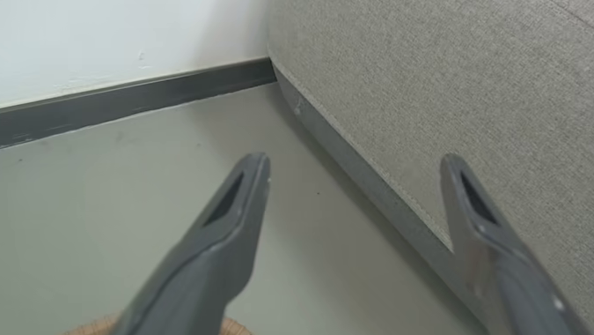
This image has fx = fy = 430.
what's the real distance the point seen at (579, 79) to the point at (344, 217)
Close to 31.1 cm.
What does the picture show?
Two dark gripper fingers reach over a smooth grey floor in a corner, with a pale wall and dark baseboard on the left and a grey fabric-like panel on the right.
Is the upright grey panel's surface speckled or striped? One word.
Speckled
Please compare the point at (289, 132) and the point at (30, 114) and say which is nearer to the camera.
The point at (30, 114) is nearer the lens.
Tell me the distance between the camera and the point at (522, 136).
Somewhere near 29.1 cm.
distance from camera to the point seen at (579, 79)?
It's 25.8 cm away.
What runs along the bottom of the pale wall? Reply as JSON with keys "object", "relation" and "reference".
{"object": "dark baseboard", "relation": "along the bottom of", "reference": "pale wall"}
